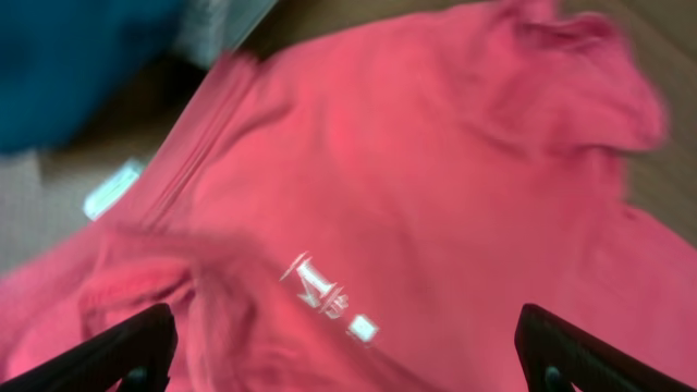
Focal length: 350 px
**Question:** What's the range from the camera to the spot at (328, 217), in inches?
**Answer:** 8.7

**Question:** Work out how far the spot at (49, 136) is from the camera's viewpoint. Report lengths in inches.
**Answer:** 6.2

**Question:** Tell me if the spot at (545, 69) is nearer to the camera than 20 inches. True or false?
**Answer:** true

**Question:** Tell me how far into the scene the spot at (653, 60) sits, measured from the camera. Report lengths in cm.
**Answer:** 32.8

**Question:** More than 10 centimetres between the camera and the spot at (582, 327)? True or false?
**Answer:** true

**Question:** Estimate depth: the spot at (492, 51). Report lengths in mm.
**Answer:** 279

